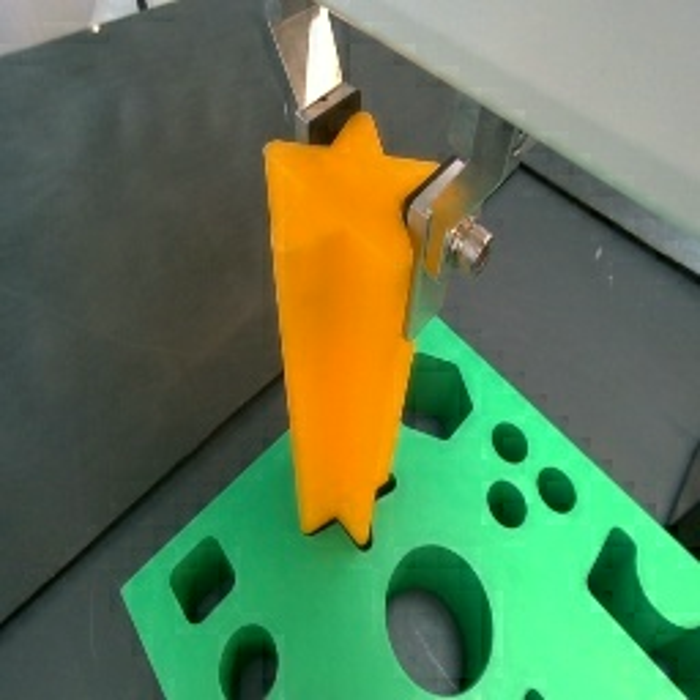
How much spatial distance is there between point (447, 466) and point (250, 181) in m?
0.210

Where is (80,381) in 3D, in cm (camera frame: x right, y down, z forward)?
(-16.0, 1.3, 26.1)

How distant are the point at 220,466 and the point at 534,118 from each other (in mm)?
273

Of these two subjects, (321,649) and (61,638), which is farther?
(61,638)

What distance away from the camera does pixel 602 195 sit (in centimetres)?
47.5

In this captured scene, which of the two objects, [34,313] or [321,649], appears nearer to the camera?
[321,649]

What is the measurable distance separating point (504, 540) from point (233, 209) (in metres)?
0.246

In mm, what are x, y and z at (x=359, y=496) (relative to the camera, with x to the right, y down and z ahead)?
(8, 48, 191)

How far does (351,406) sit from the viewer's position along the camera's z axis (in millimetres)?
156

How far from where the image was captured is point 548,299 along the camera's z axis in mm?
395

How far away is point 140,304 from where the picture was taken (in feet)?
0.923

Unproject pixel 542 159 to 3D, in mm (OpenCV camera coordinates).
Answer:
(242, -175, 512)

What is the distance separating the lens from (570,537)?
23.1 cm

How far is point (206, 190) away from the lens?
30.4cm

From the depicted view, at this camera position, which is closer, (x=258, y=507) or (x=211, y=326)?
(x=258, y=507)

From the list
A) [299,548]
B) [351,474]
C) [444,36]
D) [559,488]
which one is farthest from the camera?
[559,488]

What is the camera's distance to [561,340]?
37.0 centimetres

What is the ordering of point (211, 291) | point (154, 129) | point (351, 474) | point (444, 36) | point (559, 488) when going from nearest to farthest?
point (444, 36)
point (351, 474)
point (559, 488)
point (154, 129)
point (211, 291)

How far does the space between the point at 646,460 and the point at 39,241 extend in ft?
1.374

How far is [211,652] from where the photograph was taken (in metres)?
0.197

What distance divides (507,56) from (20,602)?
312 mm

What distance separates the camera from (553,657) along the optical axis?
7.94 inches

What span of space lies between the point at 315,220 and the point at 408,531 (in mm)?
157
